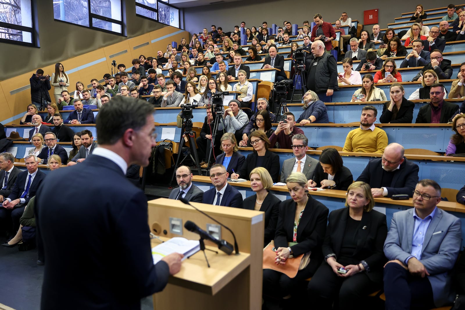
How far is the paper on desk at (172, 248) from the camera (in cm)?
135.0
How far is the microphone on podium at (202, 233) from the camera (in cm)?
133.8
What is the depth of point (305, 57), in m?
5.520
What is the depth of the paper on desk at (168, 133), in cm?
516.8
